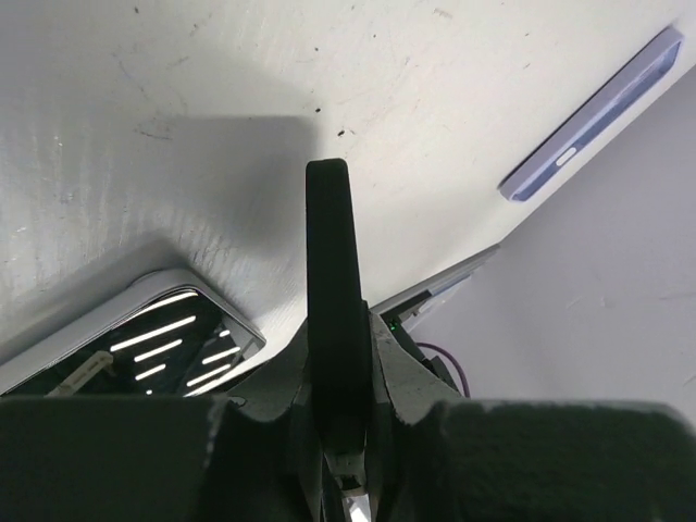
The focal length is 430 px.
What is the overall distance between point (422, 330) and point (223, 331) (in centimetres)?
69.3

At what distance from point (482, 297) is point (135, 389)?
0.660m

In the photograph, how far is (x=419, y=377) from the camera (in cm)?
8.6

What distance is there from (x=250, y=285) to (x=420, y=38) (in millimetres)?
120

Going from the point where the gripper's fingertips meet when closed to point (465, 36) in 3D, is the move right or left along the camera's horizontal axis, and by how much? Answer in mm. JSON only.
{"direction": "right", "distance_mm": 39}

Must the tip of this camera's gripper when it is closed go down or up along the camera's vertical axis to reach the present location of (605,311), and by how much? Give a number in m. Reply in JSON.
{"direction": "down", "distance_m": 0.048}

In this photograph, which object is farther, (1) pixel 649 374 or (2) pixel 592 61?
(1) pixel 649 374

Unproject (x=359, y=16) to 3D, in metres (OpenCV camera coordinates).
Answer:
(0.002, -0.060, 0.101)

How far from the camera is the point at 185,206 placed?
4.63 inches

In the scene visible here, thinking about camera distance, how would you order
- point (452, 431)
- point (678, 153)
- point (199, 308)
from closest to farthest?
1. point (452, 431)
2. point (199, 308)
3. point (678, 153)

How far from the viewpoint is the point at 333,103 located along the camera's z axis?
122 millimetres

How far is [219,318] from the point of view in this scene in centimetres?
17.5

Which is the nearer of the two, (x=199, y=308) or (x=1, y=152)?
(x=1, y=152)

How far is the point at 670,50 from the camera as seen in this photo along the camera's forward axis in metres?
0.285

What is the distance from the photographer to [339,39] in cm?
10.3

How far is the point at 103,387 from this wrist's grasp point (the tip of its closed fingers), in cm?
9.0

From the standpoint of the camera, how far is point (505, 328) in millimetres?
736

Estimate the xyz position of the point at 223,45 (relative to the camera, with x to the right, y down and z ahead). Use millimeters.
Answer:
(-25, -44, 84)

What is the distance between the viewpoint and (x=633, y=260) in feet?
1.920

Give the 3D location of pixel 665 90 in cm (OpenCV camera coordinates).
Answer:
(35.8, -20.1, 48.0)

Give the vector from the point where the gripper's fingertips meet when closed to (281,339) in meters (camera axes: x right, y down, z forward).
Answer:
(-0.048, 0.034, 0.154)

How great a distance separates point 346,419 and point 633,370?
68.7 cm

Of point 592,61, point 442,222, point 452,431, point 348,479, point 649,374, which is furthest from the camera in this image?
point 649,374

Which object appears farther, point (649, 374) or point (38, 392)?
point (649, 374)

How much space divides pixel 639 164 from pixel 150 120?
2.067 ft

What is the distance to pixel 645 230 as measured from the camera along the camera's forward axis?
56.5 centimetres

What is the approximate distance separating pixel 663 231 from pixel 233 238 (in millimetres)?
607
